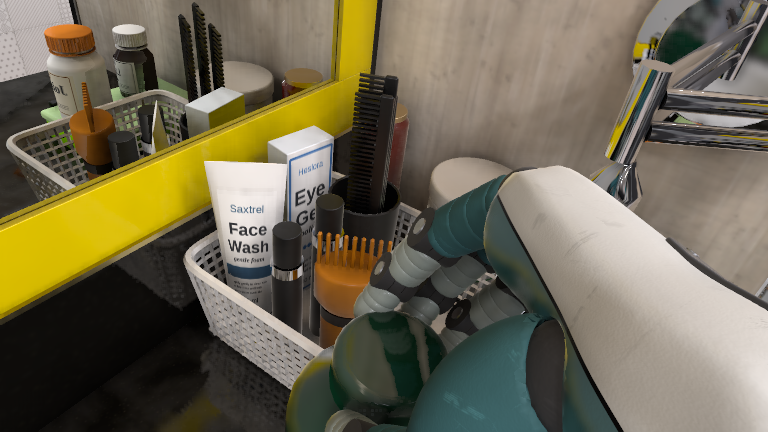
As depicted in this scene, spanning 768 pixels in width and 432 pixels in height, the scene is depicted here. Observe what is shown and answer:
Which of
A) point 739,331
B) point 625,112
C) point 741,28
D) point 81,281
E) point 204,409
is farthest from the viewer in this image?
point 204,409

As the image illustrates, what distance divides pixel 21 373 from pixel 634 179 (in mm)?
398

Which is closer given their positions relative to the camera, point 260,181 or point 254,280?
point 260,181

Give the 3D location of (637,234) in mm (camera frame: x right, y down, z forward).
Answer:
(49, 4, 103)

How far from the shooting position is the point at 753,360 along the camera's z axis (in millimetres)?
69

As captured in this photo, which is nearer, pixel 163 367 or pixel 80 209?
pixel 80 209

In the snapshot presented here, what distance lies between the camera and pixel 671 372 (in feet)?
0.237

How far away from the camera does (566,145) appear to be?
494 millimetres

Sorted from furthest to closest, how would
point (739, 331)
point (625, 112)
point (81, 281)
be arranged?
1. point (81, 281)
2. point (625, 112)
3. point (739, 331)

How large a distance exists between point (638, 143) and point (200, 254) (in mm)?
344

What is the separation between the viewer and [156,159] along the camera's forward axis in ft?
1.254

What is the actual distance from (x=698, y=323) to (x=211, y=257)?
444 millimetres

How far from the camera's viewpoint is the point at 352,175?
43.9 centimetres

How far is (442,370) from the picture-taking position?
108mm

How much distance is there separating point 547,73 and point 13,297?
17.41 inches

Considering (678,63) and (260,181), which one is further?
(260,181)

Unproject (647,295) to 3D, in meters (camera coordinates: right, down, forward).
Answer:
(0.042, 0.013, 0.084)

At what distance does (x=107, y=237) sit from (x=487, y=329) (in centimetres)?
34.2

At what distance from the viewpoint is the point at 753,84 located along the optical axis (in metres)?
0.377

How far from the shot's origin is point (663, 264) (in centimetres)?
9.2

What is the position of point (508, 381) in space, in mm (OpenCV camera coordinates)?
(22, 29, 94)

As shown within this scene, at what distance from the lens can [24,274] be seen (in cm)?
33.0

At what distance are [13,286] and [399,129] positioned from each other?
338 mm
